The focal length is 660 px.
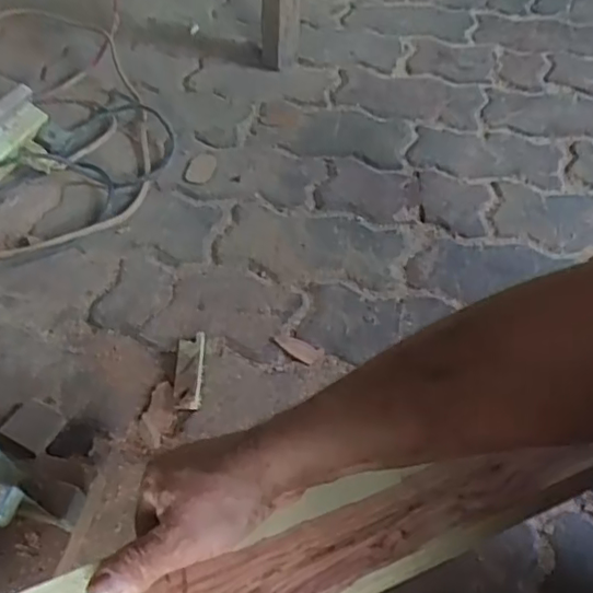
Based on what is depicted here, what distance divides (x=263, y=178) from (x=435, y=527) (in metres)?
0.526

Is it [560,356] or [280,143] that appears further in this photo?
[280,143]

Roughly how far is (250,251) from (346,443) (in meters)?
0.425

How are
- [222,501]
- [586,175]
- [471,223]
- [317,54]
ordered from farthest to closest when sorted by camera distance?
[317,54], [586,175], [471,223], [222,501]

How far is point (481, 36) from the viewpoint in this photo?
1088 mm

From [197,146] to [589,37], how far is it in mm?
700

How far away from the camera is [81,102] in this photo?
0.924 metres

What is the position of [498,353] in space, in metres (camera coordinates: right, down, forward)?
(0.100, 0.029, 0.327)

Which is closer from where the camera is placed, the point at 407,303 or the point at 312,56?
the point at 407,303

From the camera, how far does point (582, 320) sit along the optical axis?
1.029 ft

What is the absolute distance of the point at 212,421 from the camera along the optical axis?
0.613 m

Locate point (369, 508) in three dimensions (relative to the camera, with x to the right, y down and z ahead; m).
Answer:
(0.048, 0.139, 0.428)

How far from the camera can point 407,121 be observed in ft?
3.084

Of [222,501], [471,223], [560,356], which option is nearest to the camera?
[560,356]

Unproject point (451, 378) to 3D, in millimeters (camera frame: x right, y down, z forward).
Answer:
(79, 42, 337)

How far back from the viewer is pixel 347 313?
27.96 inches

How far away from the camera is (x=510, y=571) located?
0.546m

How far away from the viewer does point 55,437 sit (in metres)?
0.599

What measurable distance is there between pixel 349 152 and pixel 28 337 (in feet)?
1.555

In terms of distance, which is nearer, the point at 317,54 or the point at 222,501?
the point at 222,501

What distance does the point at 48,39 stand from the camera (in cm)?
100.0

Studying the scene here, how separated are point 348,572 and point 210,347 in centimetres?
32.1

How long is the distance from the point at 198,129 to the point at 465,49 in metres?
0.476
